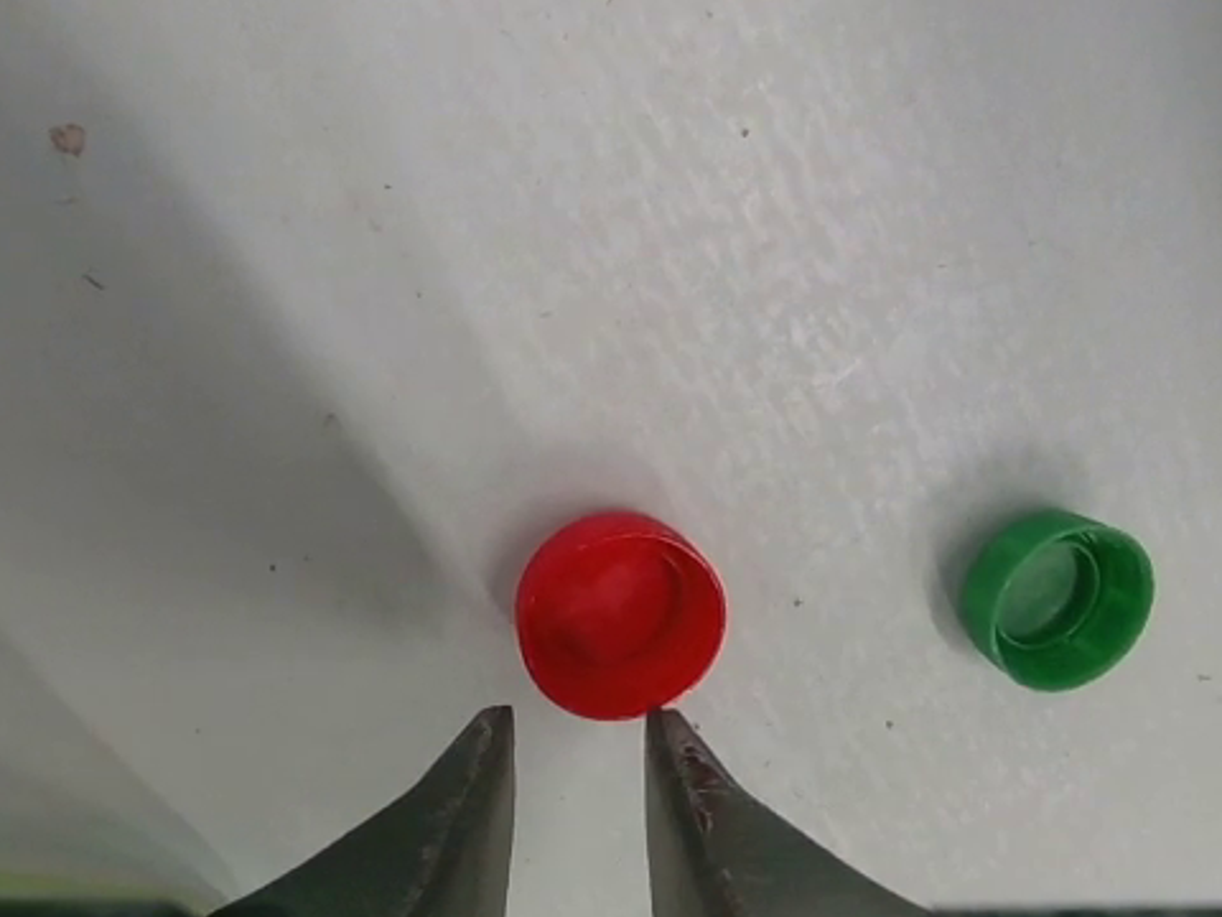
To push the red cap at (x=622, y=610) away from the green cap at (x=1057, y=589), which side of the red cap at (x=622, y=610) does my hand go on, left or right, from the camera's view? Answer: right
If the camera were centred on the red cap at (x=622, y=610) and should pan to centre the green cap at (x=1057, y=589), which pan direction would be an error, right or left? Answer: left
